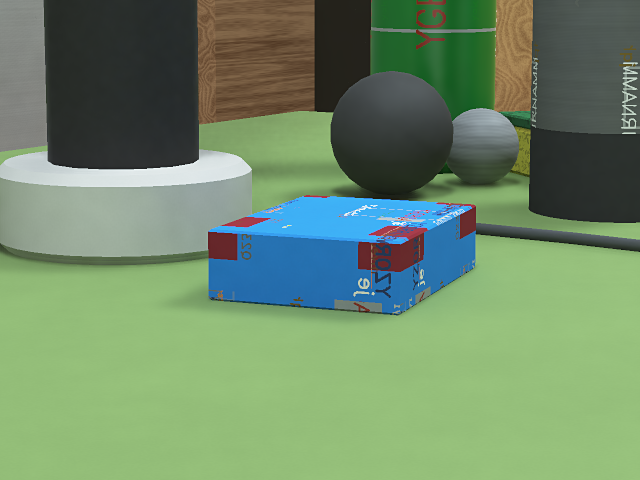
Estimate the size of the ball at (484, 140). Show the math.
Physical size ~ 3.9 cm
Edges: (478, 183), (489, 109)
Size in pixels = sqrt((489 - 478)**2 + (183 - 109)**2) = 75 px
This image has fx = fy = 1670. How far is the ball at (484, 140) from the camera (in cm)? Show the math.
Depth = focal length * physical size / size in pixels = 1670 * 3.9 / 75 = 86.8 cm
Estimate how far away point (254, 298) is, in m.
0.574
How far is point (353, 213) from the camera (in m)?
0.613
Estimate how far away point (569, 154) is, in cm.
75.5
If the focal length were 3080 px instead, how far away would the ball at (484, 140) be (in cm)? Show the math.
Depth = focal length * physical size / size in pixels = 3080 * 3.9 / 75 = 160.2 cm
